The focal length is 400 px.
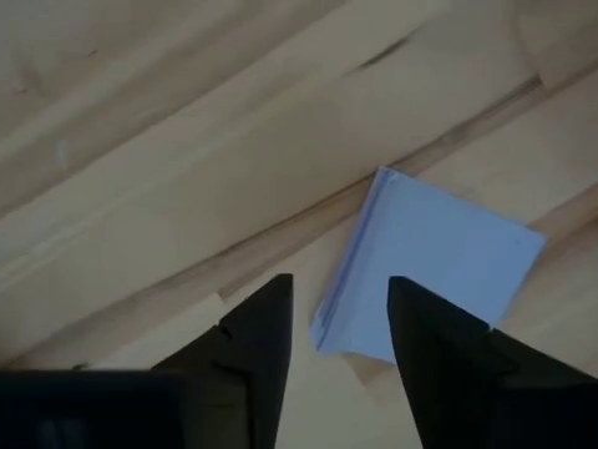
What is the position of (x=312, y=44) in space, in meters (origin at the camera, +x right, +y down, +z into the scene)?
(0.005, -0.063, 0.142)

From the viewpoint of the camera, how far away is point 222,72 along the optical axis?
0.142 m

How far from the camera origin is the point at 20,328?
6.34 inches

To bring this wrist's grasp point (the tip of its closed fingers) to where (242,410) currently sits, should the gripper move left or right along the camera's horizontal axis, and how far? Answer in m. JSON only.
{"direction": "left", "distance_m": 0.021}

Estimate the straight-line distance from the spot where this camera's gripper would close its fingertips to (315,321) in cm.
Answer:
6.4

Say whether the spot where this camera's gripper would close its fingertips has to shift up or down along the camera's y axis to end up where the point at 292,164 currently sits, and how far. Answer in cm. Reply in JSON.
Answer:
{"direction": "up", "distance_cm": 4.3}

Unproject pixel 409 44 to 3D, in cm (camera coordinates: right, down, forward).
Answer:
(3.9, -6.4, 14.3)

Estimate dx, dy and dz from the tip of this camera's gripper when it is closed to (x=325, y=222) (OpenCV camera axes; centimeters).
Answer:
(-0.3, -2.1, 4.9)

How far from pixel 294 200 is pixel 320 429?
4.26 inches

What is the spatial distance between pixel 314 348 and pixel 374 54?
119mm

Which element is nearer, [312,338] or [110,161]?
[110,161]

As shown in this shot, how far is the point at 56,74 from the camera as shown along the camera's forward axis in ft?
0.455

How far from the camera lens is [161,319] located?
0.539 feet

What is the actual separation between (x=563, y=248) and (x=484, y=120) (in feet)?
0.222

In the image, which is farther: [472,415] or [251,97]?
[251,97]

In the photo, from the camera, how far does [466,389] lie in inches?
2.55

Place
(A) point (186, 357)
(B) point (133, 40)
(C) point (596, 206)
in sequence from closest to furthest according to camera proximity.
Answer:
(A) point (186, 357), (B) point (133, 40), (C) point (596, 206)

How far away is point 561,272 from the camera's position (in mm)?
171

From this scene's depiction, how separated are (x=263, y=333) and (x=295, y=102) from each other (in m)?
0.098

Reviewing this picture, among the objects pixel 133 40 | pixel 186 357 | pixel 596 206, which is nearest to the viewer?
pixel 186 357

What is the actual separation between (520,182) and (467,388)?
0.398 ft

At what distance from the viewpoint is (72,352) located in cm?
16.5

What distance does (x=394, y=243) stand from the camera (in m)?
0.161

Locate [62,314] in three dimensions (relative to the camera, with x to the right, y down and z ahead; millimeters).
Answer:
(-93, 36, 161)

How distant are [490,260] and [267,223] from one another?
0.094 meters

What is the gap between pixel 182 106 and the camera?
144 mm

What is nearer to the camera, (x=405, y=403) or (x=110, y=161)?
(x=110, y=161)
